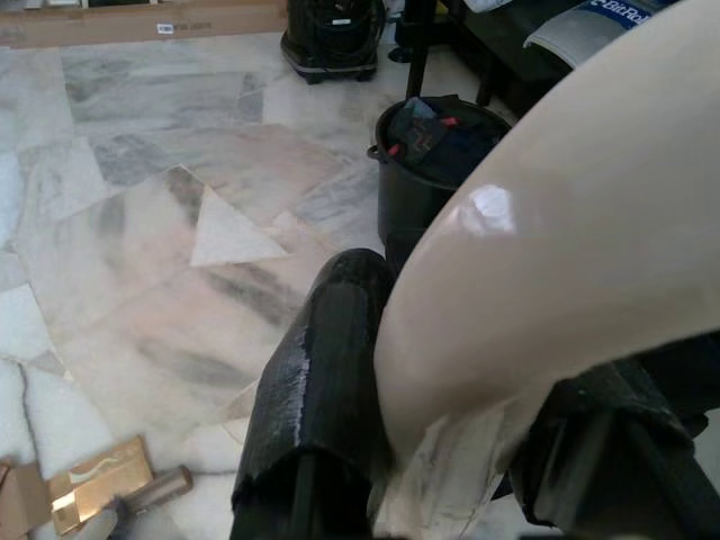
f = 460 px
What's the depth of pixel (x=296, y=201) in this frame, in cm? 114
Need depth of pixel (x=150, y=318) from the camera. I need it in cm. 91
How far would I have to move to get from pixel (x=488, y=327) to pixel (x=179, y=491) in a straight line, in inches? 31
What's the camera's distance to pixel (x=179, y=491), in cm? 71
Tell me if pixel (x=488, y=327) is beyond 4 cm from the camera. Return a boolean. True
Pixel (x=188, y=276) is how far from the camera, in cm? 98
